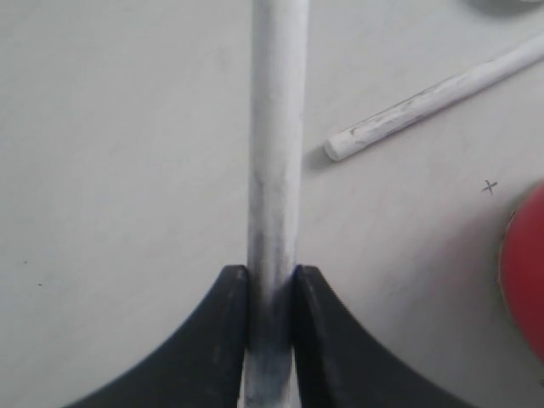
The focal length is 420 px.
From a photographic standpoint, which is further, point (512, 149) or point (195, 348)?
point (512, 149)

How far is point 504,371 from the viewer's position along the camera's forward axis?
241mm

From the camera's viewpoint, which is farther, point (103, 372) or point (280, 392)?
point (103, 372)

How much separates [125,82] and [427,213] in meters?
0.199

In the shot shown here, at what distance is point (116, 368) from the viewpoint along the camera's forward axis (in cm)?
24.8

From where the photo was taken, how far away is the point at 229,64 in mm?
257

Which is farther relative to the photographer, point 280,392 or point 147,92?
point 147,92

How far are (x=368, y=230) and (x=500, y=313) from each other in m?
0.088

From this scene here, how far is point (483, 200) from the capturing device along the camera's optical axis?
24.8 cm

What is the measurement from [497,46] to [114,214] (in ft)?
0.824

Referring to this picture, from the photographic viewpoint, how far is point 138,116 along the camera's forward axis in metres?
0.257

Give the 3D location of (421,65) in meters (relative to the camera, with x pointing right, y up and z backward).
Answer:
(0.091, 0.072, -0.253)

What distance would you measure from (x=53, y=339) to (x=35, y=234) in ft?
0.208

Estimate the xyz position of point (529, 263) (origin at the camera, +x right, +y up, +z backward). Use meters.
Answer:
(0.115, -0.035, -0.188)

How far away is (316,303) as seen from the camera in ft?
0.304

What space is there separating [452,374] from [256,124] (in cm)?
21.2

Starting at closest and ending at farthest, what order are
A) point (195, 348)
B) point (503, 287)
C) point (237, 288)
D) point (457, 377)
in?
point (195, 348) → point (237, 288) → point (503, 287) → point (457, 377)

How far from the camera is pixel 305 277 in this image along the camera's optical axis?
0.106 m

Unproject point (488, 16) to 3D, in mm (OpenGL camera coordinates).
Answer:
(131, 101, -254)

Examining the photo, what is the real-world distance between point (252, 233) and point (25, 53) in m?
0.232

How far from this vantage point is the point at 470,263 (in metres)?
0.246

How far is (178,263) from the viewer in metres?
0.251

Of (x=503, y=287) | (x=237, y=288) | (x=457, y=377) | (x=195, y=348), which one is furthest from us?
(x=457, y=377)
